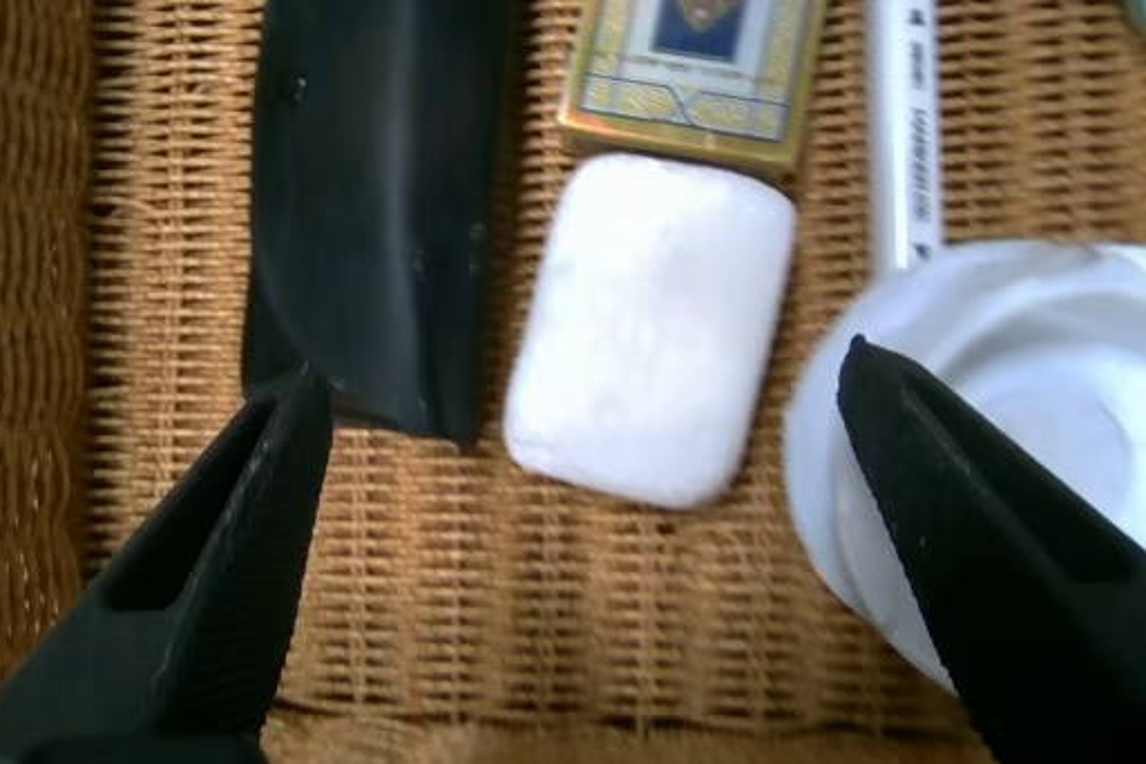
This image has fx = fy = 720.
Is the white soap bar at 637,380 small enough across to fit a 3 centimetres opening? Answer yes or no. no
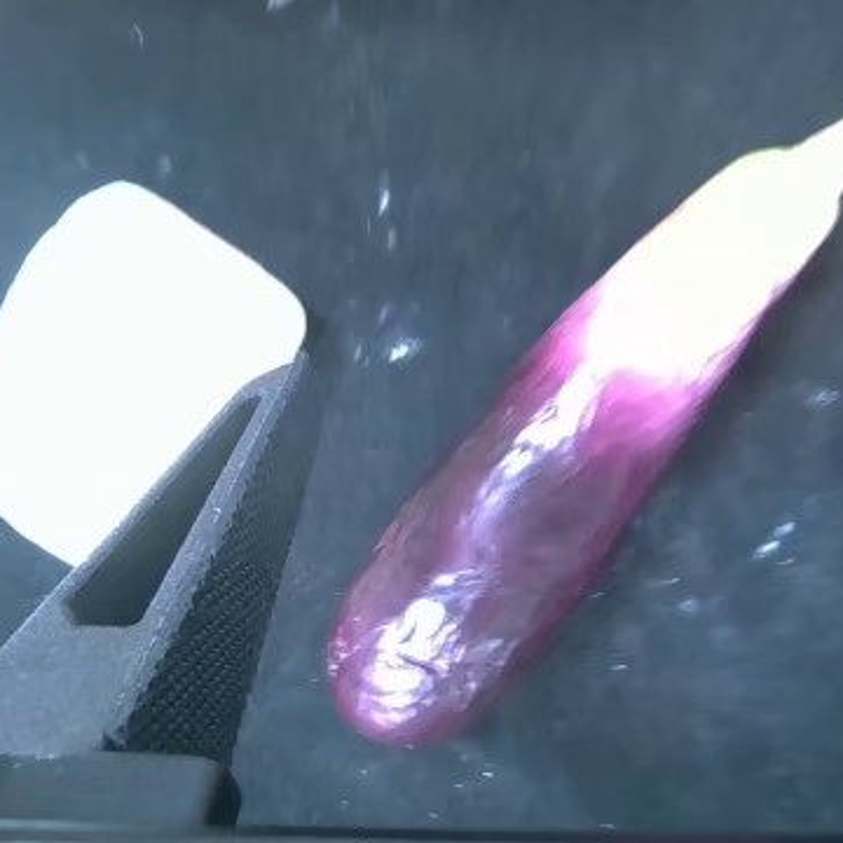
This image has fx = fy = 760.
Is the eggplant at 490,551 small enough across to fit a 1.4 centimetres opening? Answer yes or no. no
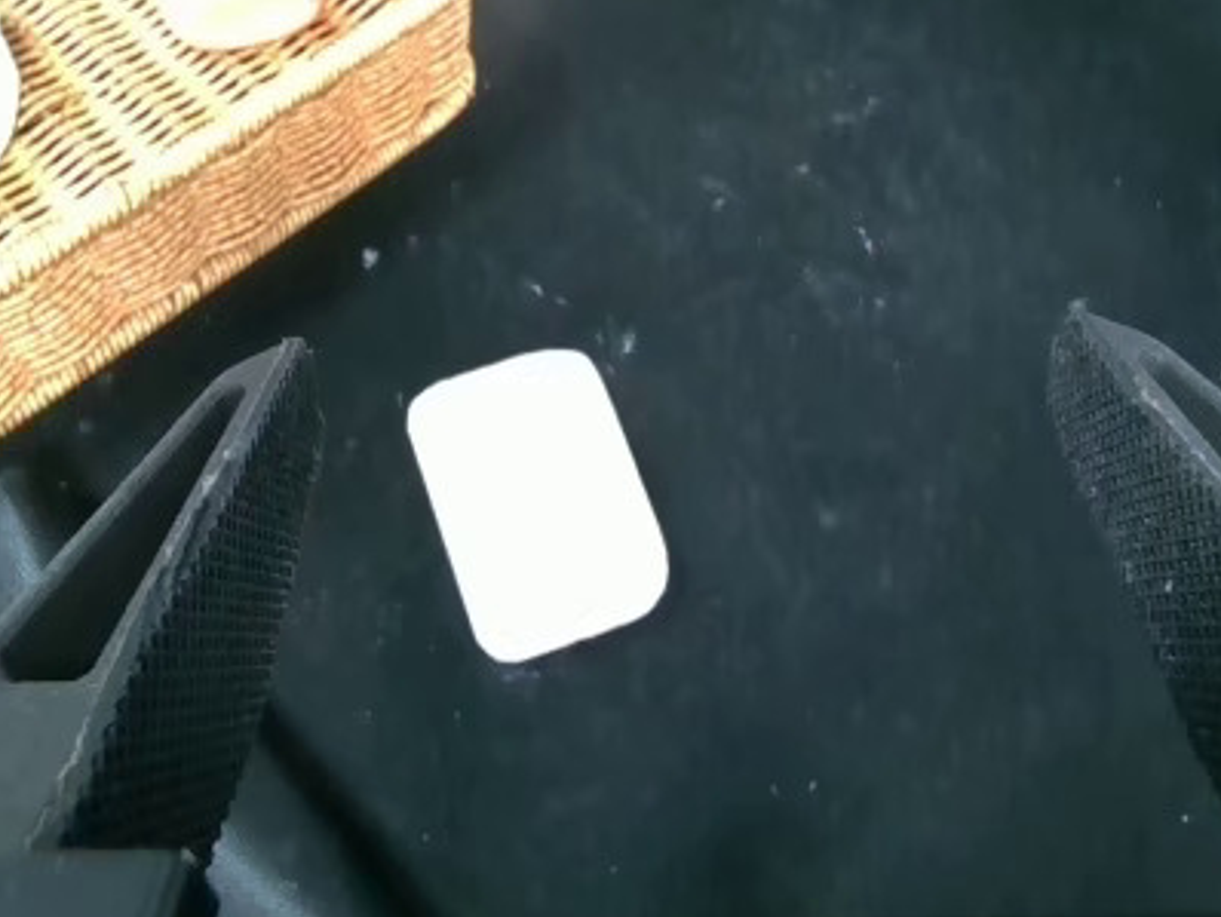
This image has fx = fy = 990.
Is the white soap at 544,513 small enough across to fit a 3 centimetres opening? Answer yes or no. no
